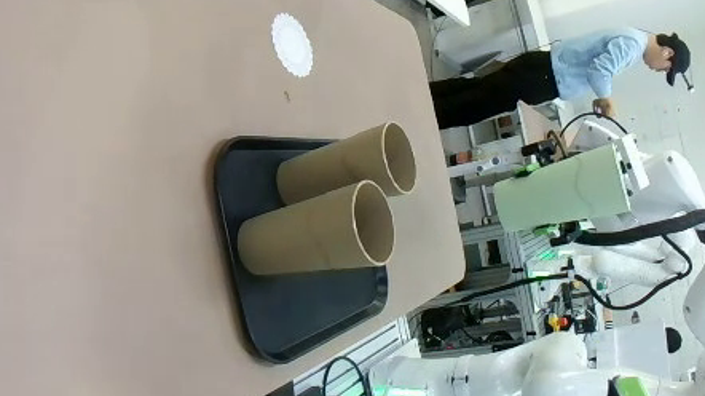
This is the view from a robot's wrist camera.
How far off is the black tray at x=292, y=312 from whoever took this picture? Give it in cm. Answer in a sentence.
In camera coordinates, the black tray at x=292, y=312 has a depth of 68.1 cm.
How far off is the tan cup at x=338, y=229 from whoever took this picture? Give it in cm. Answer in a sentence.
In camera coordinates, the tan cup at x=338, y=229 has a depth of 54.9 cm.
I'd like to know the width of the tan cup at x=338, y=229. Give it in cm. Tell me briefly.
Measured across, the tan cup at x=338, y=229 comes to 7.3 cm.
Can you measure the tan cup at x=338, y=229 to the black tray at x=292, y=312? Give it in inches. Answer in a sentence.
A straight line from the tan cup at x=338, y=229 to the black tray at x=292, y=312 would be 7.1 in long.
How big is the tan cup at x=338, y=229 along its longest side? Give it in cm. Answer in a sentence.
The longest visible dimension of the tan cup at x=338, y=229 is 17.2 cm.
